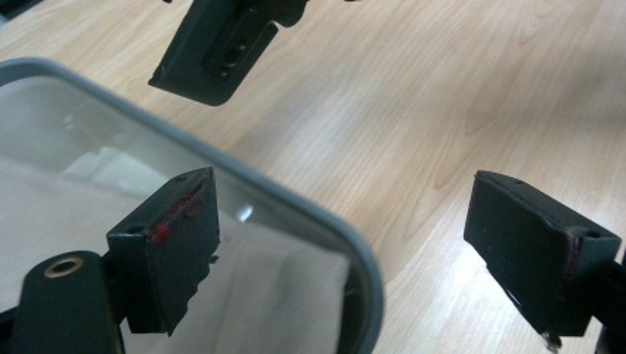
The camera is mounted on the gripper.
- Measure point (513, 204) to point (235, 103), straight line. (in millimeters) Leave out the unit.
= 250
- I'm trying to figure out if point (101, 98) or point (516, 96) is closer to the camera. Which?
= point (101, 98)
- In terms of depth, which comes first from the camera: point (235, 103) or point (120, 106)?
= point (120, 106)
- From where this photo was taken, how far away is point (399, 275) (millimeters)? Leave out the unit.
= 215
- What's the depth to point (513, 204) (millimeters)? Leave out the unit.
= 79
- How far from the camera would you say point (445, 22) is (millimeters)? Leave out the unit.
= 325
